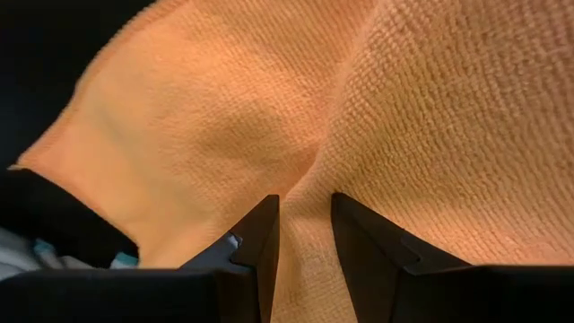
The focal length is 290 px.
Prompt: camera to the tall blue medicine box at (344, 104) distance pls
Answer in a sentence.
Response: The camera can't see the tall blue medicine box from here.

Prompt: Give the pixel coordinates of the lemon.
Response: I'd need a view that shows the lemon, and this one doesn't.

